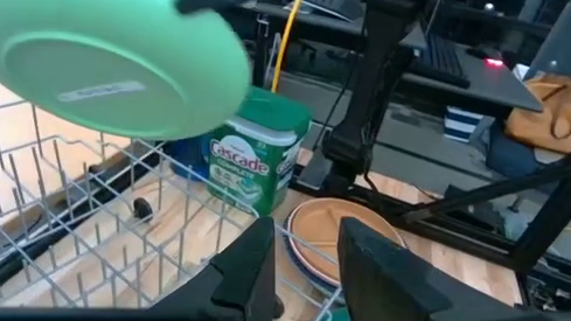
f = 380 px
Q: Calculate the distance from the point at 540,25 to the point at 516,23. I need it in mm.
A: 173
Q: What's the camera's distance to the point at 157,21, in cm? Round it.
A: 26
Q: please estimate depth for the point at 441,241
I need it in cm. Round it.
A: 77
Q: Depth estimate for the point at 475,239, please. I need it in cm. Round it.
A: 78
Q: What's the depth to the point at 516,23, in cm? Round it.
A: 333
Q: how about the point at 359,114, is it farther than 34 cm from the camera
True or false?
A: True
